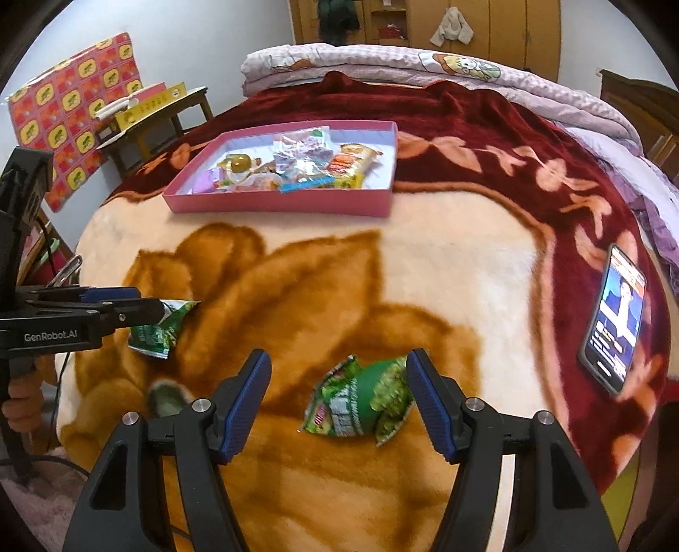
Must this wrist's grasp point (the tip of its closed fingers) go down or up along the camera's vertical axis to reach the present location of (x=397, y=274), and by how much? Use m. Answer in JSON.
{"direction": "up", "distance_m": 0.045}

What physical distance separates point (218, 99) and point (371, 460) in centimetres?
242.0

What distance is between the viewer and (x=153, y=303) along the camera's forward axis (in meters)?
0.149

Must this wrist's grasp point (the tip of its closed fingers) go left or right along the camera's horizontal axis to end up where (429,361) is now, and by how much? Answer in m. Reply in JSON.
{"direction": "right", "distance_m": 0.036}

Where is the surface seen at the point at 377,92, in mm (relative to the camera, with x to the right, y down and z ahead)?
(110, -569, 611)

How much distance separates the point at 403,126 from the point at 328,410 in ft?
1.493

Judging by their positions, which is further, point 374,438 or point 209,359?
point 209,359

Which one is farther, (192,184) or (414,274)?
(192,184)

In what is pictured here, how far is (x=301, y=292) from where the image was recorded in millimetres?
200

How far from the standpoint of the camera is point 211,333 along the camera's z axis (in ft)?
0.608

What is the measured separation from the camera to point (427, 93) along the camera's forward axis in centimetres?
61.6

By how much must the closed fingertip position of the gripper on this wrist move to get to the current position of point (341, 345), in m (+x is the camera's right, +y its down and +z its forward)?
(0.000, 0.004, 0.043)

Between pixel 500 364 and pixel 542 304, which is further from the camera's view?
pixel 542 304

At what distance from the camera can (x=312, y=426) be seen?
0.444ft

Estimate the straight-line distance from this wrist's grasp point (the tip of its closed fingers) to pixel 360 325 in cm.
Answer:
5.2

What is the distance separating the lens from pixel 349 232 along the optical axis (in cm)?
23.1

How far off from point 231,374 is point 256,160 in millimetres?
254

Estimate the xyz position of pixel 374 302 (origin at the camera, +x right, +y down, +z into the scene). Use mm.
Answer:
(25, 12, 189)

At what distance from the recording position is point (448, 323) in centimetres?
17.3

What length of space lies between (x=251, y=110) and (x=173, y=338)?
707mm

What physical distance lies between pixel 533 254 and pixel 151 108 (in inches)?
62.05

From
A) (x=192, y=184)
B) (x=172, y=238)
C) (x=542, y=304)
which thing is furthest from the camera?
(x=192, y=184)

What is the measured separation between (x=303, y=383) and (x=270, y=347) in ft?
0.121

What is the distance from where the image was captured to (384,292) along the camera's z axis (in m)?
0.192

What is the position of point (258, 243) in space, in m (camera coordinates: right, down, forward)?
(-0.077, -0.040, 0.236)

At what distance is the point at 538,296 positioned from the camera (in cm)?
17.9

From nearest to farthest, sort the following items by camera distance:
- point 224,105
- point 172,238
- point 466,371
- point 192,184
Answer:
point 466,371, point 172,238, point 192,184, point 224,105
